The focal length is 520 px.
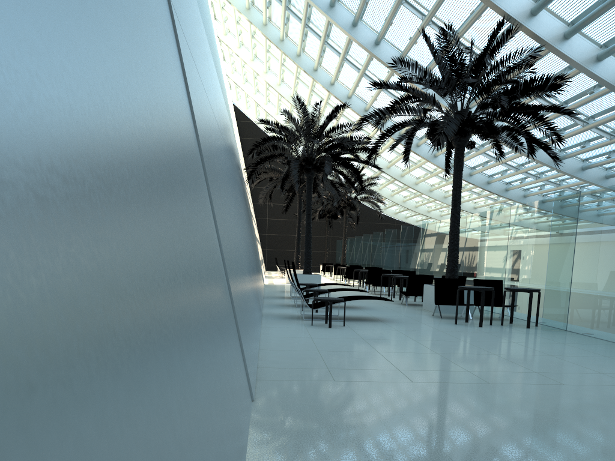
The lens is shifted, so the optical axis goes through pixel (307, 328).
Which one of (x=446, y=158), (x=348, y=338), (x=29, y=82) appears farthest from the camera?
(x=446, y=158)

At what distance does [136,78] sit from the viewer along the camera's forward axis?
2.07 m

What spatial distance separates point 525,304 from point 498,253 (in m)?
1.64

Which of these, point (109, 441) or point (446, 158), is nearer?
point (109, 441)

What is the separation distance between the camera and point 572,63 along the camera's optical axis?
12452mm

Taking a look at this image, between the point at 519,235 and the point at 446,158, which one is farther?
the point at 446,158

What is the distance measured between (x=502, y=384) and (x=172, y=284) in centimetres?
441

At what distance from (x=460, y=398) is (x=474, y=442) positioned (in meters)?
1.19

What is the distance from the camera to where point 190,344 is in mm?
2113

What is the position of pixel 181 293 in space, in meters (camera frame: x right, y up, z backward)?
(-0.51, 0.14, -2.14)

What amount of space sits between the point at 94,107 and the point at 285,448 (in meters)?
2.52

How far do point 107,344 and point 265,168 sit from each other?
23.2 metres

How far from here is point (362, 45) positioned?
17737 millimetres

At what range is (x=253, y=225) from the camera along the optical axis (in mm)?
22674

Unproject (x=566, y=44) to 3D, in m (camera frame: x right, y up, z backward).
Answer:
(6.06, 6.64, -12.24)

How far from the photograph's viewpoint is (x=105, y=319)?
1.14 meters

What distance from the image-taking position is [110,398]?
42.4 inches

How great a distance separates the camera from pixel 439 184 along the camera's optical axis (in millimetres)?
29128

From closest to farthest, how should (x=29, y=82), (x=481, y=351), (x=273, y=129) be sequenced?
1. (x=29, y=82)
2. (x=481, y=351)
3. (x=273, y=129)

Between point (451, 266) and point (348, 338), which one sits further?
point (451, 266)

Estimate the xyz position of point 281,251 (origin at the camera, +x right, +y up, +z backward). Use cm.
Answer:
(-214, 625, -4296)

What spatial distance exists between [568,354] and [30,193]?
7850 mm

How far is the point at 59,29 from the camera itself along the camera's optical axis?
1216mm
